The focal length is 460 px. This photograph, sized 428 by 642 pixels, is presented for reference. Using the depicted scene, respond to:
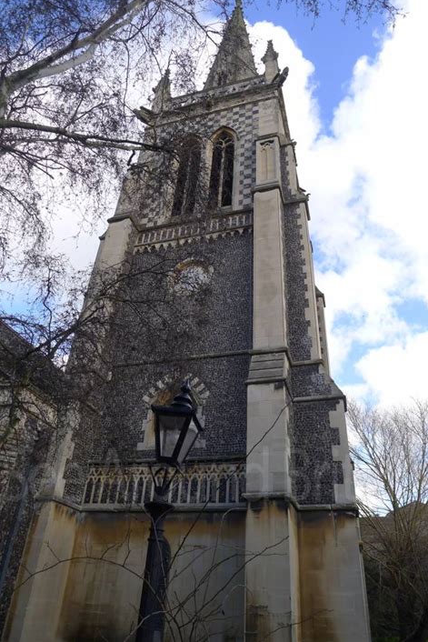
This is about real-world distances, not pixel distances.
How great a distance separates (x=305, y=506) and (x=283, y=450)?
1.18 meters

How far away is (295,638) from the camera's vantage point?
7.08 metres

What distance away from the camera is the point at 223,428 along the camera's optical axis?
393 inches

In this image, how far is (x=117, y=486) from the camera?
967cm

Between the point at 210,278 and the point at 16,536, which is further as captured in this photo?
the point at 210,278

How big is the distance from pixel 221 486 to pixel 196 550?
47.1 inches

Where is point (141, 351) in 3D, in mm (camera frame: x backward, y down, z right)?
(-10464, 688, -1643)

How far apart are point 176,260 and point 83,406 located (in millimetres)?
3477

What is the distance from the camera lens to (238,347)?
11.1m

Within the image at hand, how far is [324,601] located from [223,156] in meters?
14.0

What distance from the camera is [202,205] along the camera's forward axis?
8.83 m

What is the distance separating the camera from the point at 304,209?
1352cm

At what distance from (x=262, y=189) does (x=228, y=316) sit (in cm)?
414

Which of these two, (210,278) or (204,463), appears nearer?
(204,463)

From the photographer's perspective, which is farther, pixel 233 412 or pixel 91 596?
pixel 233 412

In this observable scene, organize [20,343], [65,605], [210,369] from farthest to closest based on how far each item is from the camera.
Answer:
[210,369] > [65,605] > [20,343]

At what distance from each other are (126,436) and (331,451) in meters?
4.43

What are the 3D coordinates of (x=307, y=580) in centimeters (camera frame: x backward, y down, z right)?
(-800, 448, 162)

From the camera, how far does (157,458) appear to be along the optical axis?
4026 millimetres

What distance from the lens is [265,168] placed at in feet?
46.7

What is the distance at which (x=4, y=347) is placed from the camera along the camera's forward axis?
20.9 ft

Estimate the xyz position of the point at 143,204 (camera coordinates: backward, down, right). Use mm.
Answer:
(-8716, -2202, -1335)

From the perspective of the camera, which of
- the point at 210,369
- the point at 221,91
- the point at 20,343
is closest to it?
the point at 20,343
